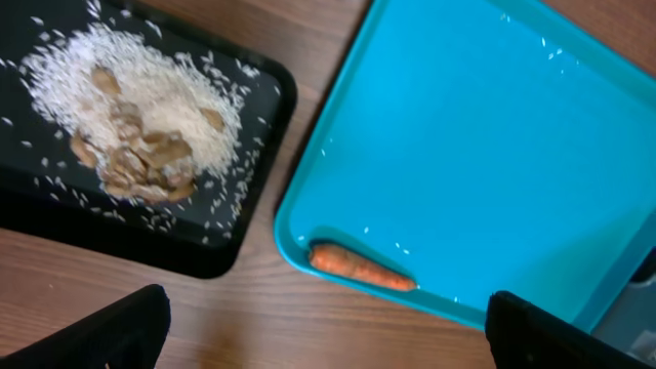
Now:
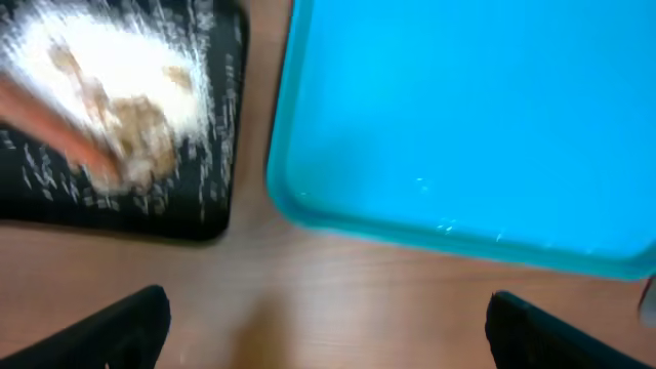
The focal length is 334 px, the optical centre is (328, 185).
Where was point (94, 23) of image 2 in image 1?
[145, 54]
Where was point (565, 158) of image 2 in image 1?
[518, 245]
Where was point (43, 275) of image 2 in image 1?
[30, 270]
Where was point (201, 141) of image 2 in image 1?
[220, 177]
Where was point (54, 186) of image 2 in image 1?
[64, 190]
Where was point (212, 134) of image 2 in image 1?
[232, 173]
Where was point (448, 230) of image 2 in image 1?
[417, 288]
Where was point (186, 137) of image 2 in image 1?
[206, 171]
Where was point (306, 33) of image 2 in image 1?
[337, 105]
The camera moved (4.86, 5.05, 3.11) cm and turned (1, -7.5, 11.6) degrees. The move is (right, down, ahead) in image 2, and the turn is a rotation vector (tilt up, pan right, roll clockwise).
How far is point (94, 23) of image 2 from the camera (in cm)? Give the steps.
In image 1: (145, 54)
Lens distortion: small
Without the rotation = (145, 54) rotated by (-1, 7.5, -11.6) degrees = (179, 101)
Parallax in x = 179 − 94 = 85 px
Pixels from centre = 179 − 328 = -149 px
Depth = (focal length × move right − pixels from centre × move ahead) / parallax = (334 × 4.86 − (-149) × 3.11) / 85 = (1623.24 − (-463.39)) / 85 = 2086.63 / 85 = 24.5 cm
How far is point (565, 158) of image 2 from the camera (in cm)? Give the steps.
In image 1: (518, 245)
Lens distortion: small
Without the rotation = (518, 245) rotated by (-1, 7.5, -11.6) degrees = (591, 209)
Parallax in y = 209 − 158 = 51 px
Pixels from centre = 209 − 185 = 24 px
Depth = (focal length × move down − pixels from centre × move ahead) / parallax = (334 × 5.05 − 24 × 3.11) / 51 = (1686.7 − 74.64) / 51 = 1612.06 / 51 = 31.6 cm
